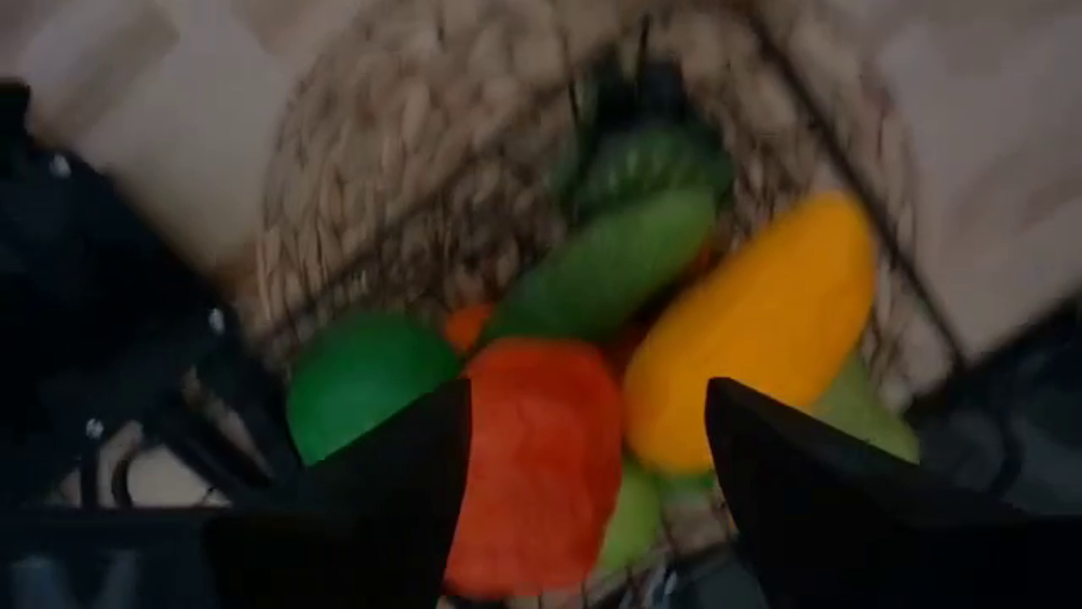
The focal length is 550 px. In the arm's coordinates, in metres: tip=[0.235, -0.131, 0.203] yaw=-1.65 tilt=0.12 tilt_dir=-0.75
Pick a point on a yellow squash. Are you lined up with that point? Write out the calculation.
Yellow squash: pixel (761, 330)
Going straight down, the gripper lands at: (555, 297)
Gap right in the picture ≈ 0.065 m
Gap up in the picture ≈ -0.006 m
Picture right, in the arm's axes = (cos(yaw), sin(yaw)) = (cos(-1.65), sin(-1.65)) = (-0.079, -0.997)
Picture up, in the arm's axes = (-sin(yaw), cos(yaw)) = (0.997, -0.079)
Move = gap right · picture right + gap up · picture up = 0.065 · (-0.079, -0.997) + (-0.006) · (0.997, -0.079) = (-0.011, -0.064) m
New position = tip + move = (0.235, -0.131) + (-0.011, -0.064) = (0.224, -0.195) m
Distance to move = √((-0.011)² + (-0.064)²) = 0.065 m
Lined up (within 0.02 m)? 0.065 ≥ 0.02, so no
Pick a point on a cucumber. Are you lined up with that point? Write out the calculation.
Cucumber: pixel (617, 254)
Going straight down, the gripper lands at: (555, 297)
Gap right in the picture ≈ 0.021 m
Gap up in the picture ≈ 0.017 m
Picture right, in the arm's axes = (cos(yaw), sin(yaw)) = (cos(-1.65), sin(-1.65)) = (-0.079, -0.997)
Picture up, in the arm's axes = (-sin(yaw), cos(yaw)) = (0.997, -0.079)
Move = gap right · picture right + gap up · picture up = 0.021 · (-0.079, -0.997) + 0.017 · (0.997, -0.079) = (0.015, -0.022) m
New position = tip + move = (0.235, -0.131) + (0.015, -0.022) = (0.250, -0.153) m
Distance to move = √(0.015² + (-0.022)²) = 0.027 m
Lined up (within 0.02 m)? 0.027 ≥ 0.02, so no
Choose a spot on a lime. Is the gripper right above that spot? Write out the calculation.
Lime: pixel (364, 381)
Going straight down, the gripper lands at: (555, 297)
Gap right in the picture ≈ -0.067 m
Gap up in the picture ≈ -0.024 m
Picture right, in the arm's axes = (cos(yaw), sin(yaw)) = (cos(-1.65), sin(-1.65)) = (-0.079, -0.997)
Picture up, in the arm's axes = (-sin(yaw), cos(yaw)) = (0.997, -0.079)
Move = gap right · picture right + gap up · picture up = -0.067 · (-0.079, -0.997) + (-0.024) · (0.997, -0.079) = (-0.019, 0.069) m
New position = tip + move = (0.235, -0.131) + (-0.019, 0.069) = (0.216, -0.062) m
Distance to move = √((-0.019)² + 0.069²) = 0.072 m
Lined up (within 0.02 m)? 0.072 ≥ 0.02, so no
